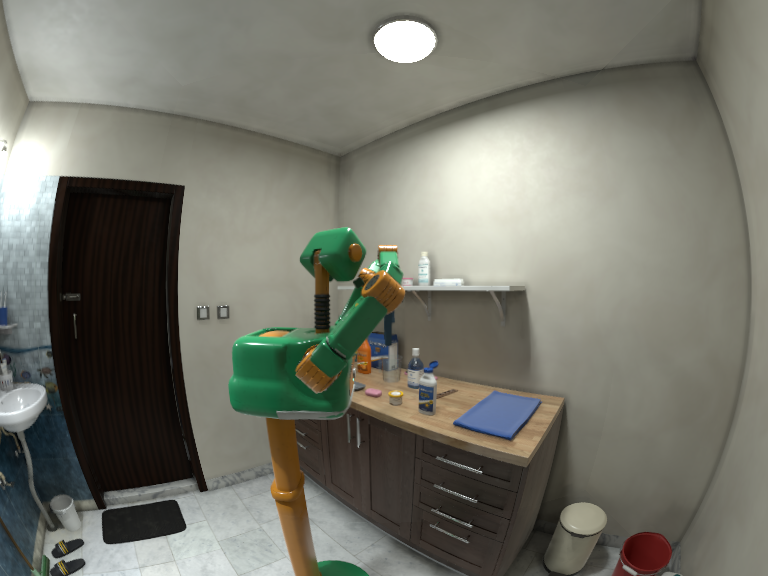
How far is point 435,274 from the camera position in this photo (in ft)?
5.83

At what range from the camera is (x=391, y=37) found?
0.97m

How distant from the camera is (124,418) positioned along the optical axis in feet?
4.17

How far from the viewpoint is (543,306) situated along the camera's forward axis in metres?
1.32

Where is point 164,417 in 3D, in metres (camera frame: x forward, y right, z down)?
(1.484, -1.463, 0.863)

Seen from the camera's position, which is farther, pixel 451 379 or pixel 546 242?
pixel 451 379

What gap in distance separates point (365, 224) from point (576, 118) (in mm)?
1599

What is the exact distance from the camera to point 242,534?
3.920 feet

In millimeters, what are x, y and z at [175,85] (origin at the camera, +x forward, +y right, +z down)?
(1122, -1181, -1147)

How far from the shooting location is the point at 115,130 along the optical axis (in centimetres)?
111.7

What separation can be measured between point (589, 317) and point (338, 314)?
1.84m

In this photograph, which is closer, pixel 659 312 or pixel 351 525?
pixel 659 312

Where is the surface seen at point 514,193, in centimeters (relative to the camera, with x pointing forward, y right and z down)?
(141.4, 68.5, -49.6)

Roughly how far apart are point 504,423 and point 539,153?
1299mm

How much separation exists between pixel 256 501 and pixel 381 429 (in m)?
1.19

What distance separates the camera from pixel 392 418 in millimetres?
1177

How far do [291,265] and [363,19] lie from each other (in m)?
1.67

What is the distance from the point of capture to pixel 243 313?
1.85 meters

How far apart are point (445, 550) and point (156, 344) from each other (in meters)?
2.01

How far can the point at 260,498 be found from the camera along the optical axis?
158.0 cm
